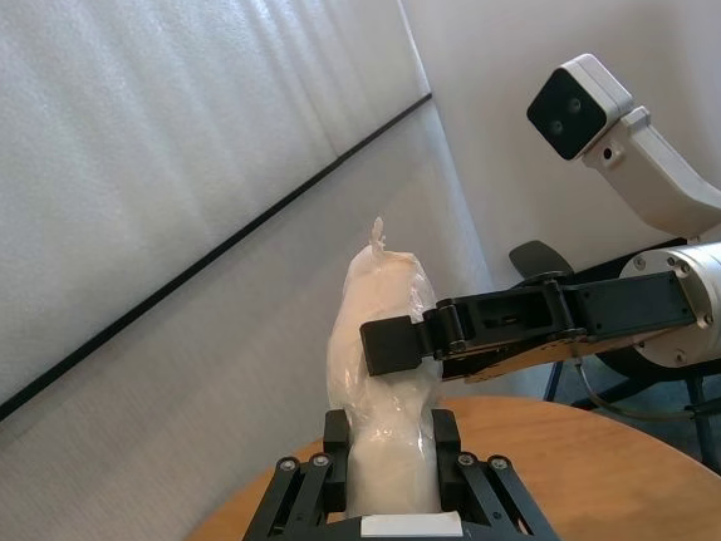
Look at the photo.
Work out which of the spot at pixel (486, 536) and the sandbag at pixel (378, 306) is closer to the camera. Return JSON. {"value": "spot at pixel (486, 536)"}
How far is the spot at pixel (514, 118) from where the picture was taken? I need it in m. Return JSON. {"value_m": 1.121}
What is the distance between the camera and the spot at pixel (122, 529)? I need it in m. Return JSON. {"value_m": 0.499}
So how far away from us is the spot at pixel (445, 143) in this picture? I need it in m. Return JSON. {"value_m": 1.210}
Guess how far the spot at pixel (123, 246) is from the lens. I need it in m. Return JSON. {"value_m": 0.532}
